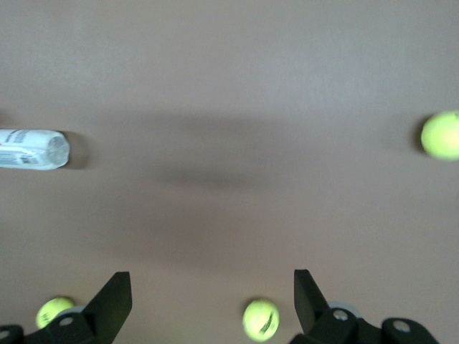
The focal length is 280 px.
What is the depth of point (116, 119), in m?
0.507
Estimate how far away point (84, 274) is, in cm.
61.6
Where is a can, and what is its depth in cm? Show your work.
Pixel: (31, 150)
Endpoints: (34, 169), (35, 130)
Apparent size = sqrt((35 - 34)**2 + (169 - 130)**2) = 39 px
True size ~ 7.1 cm
Distance from the camera = focal length * true size / apparent size = 280 * 7.1 / 39 = 51.0 cm
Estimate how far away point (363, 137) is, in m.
0.450
